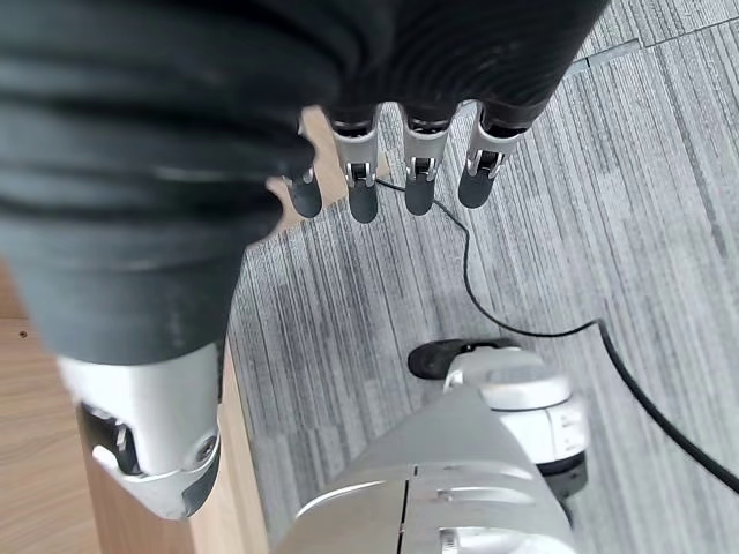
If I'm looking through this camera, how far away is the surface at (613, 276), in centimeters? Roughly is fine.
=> 56 cm
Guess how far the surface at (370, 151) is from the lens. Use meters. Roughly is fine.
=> 0.14 m
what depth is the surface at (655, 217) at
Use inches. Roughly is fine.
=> 22 in
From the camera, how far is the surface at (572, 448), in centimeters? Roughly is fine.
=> 29 cm
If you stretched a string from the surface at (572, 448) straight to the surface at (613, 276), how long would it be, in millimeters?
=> 381 mm
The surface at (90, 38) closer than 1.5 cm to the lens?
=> no
